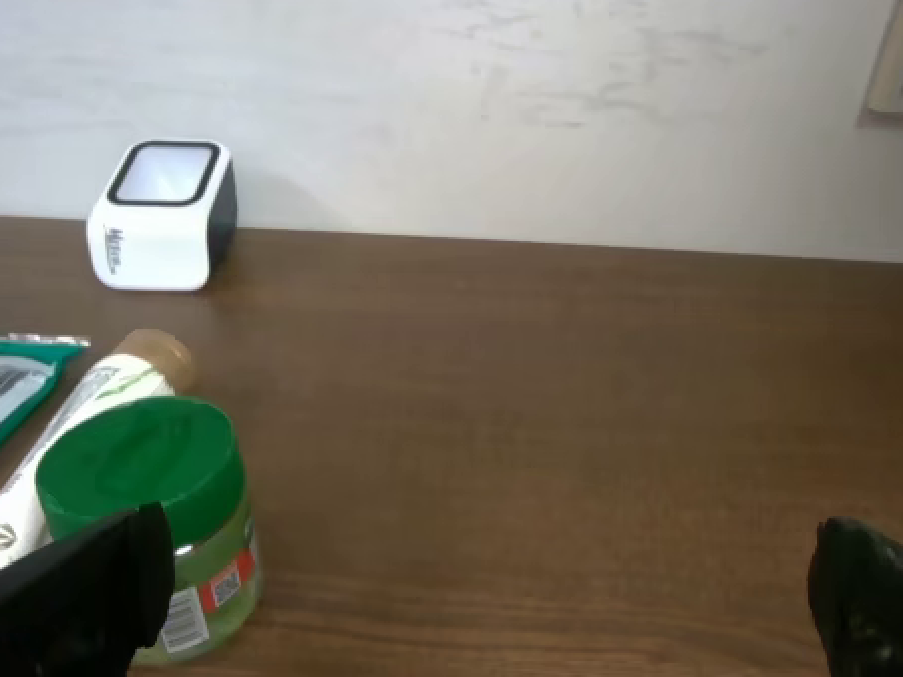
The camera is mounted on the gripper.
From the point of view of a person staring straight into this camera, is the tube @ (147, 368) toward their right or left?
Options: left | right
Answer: right
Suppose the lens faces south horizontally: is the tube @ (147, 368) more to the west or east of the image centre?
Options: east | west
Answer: east
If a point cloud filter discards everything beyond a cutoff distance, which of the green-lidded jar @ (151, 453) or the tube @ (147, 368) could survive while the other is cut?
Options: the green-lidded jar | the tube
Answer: the green-lidded jar
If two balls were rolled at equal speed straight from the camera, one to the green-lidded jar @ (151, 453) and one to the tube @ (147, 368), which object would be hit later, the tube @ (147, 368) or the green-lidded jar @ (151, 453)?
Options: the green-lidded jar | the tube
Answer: the tube
